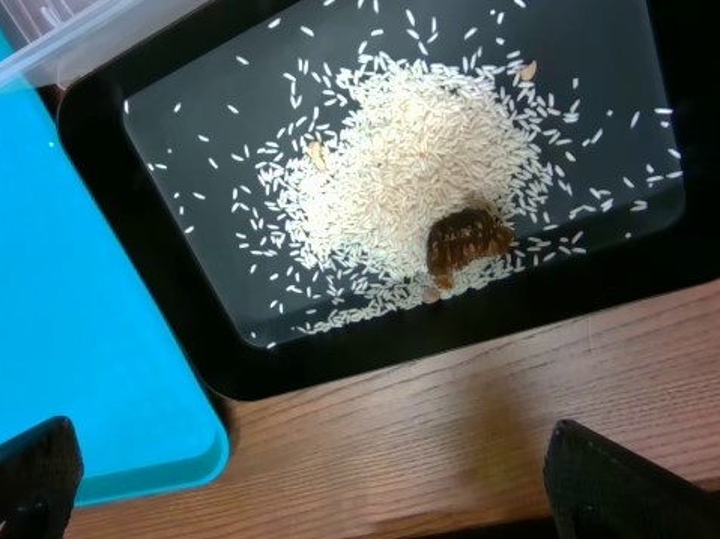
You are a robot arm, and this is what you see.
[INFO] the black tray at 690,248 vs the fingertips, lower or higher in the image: Higher.
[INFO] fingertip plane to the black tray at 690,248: 13 centimeters.
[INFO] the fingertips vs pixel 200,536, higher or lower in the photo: Higher.
